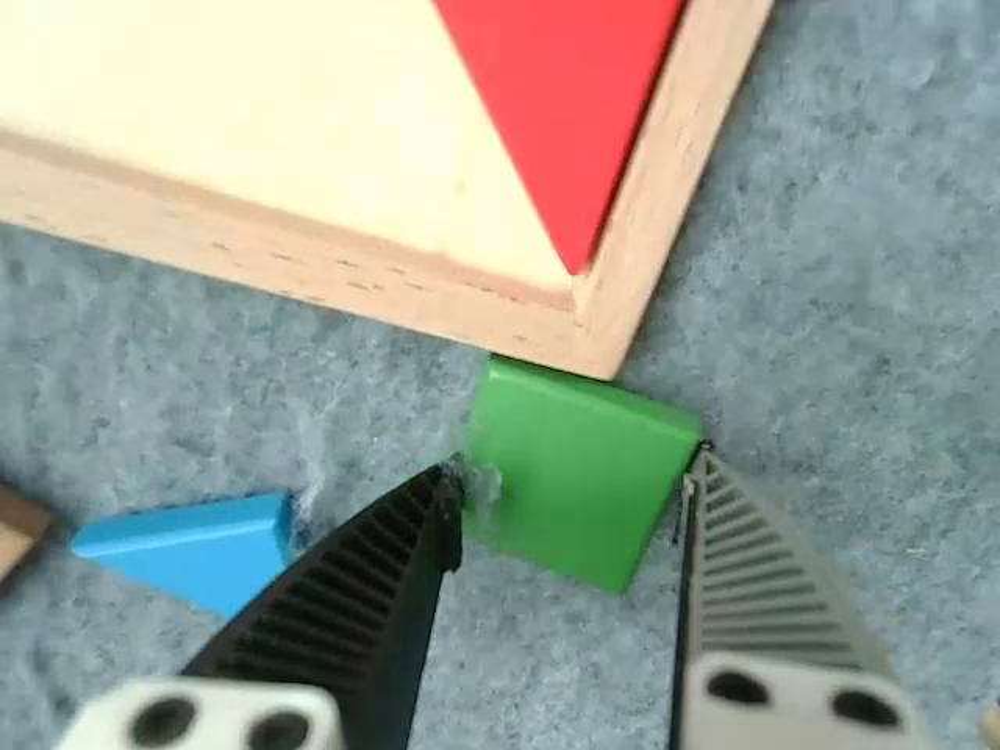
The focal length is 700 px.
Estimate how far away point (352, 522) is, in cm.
10.7
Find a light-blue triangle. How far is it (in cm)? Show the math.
Location: (213, 553)
Edge pixels: (178, 508), (192, 602)
Apparent span = √((192 - 178)² + (602 - 508)²) = 95 px
Actual span ≈ 1.7 cm
Distance = focal length · actual span / apparent span = 700 · 1.7 / 95 = 12.5 cm
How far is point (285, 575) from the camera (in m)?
0.096
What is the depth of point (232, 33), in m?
0.091
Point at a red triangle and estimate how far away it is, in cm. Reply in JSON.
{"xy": [560, 69], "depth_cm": 9.0}
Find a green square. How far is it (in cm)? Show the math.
Location: (588, 453)
Edge pixels: (468, 437), (662, 506)
Apparent span = √((662 - 468)² + (506 - 437)²) = 206 px
Actual span ≈ 3.6 cm
Distance = focal length · actual span / apparent span = 700 · 3.6 / 206 = 12.2 cm
